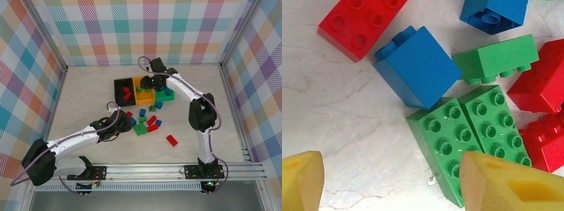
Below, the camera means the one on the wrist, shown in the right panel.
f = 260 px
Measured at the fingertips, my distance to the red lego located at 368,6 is 9.7 centimeters.
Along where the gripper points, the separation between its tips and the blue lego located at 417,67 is 6.7 centimeters.
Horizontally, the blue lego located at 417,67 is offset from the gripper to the right.
